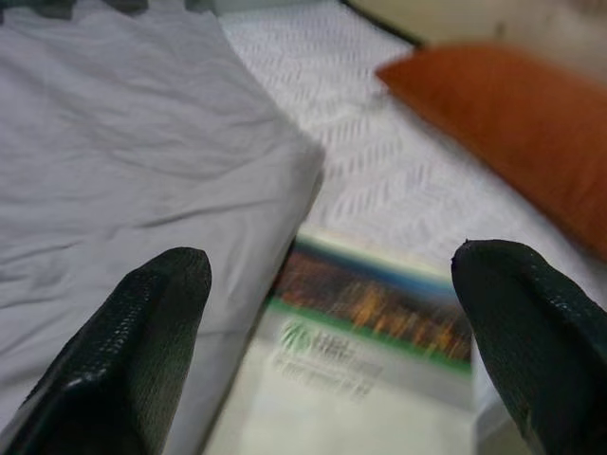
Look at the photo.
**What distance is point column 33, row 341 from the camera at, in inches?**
9.8 inches

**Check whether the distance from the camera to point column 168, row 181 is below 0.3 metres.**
no

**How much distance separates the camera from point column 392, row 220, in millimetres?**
458 millimetres

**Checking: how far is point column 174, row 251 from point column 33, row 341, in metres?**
0.223 metres

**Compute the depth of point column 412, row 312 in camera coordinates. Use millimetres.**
370 millimetres

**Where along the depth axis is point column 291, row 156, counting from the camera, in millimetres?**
420 millimetres

